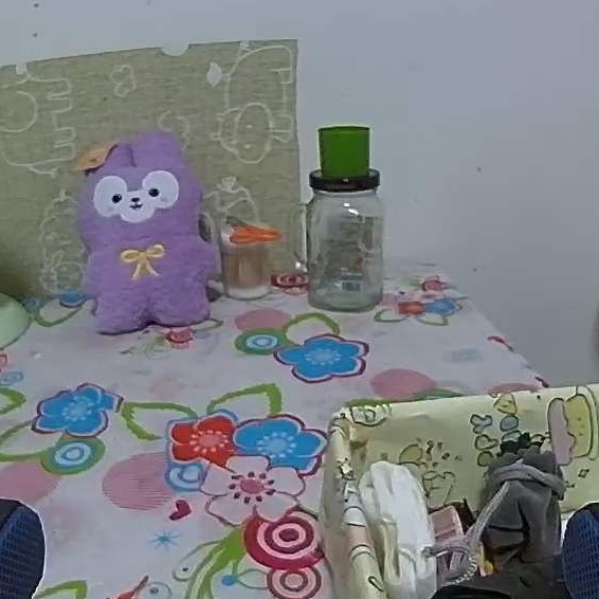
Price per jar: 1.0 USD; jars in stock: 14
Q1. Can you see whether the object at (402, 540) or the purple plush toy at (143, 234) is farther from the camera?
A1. the purple plush toy

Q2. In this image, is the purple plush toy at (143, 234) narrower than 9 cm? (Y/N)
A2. N

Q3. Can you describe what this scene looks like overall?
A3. A table with a colorful floral cover stands against a pale wall, with a patterned greenish panel at the back left. A plush toy, a small container and a glass jar with a green item on its lid sit toward the back. A pale yellow patterned bin holding assorted items is in the front right.

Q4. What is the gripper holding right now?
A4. Nothing.

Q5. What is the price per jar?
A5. The price per jar is 1.0 USD.

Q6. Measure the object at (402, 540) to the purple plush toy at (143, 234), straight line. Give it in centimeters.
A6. 48.4 cm

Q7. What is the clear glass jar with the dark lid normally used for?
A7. It is normally used for holding drinks or storing food.

